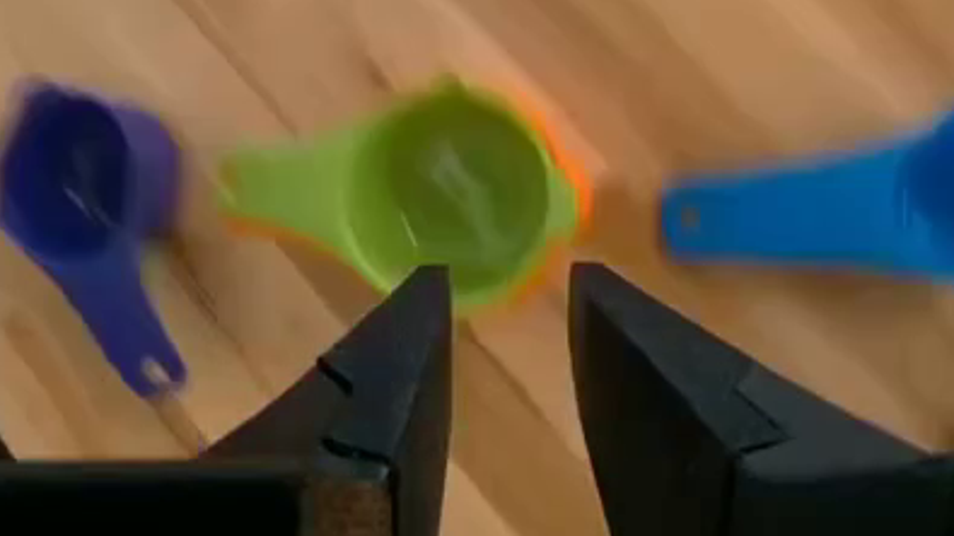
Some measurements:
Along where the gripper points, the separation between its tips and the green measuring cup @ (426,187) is 19.2 cm.
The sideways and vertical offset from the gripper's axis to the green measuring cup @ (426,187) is 1.8 cm to the left and 6.3 cm down.
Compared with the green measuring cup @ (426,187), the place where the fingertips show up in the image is lower.
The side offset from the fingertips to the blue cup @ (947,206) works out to 16.6 cm to the right.
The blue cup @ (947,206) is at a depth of 27.2 cm.
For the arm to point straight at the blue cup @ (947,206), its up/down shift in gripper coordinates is 5.5 cm down.
